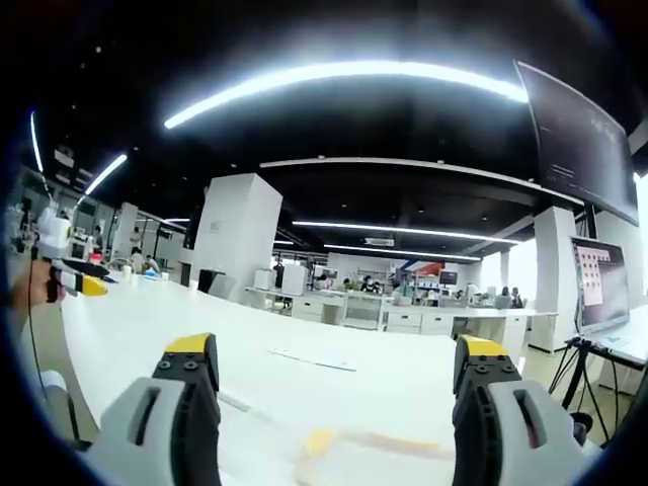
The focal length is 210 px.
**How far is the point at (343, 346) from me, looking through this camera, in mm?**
About 772mm.

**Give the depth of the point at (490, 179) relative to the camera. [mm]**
Looks like 2528mm.

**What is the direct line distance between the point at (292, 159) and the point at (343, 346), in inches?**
I'd say 115.2in.

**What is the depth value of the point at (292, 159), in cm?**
Estimated at 302.6cm.

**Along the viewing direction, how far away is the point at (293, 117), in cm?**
Looks like 218.7cm.

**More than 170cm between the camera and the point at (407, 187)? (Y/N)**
Y

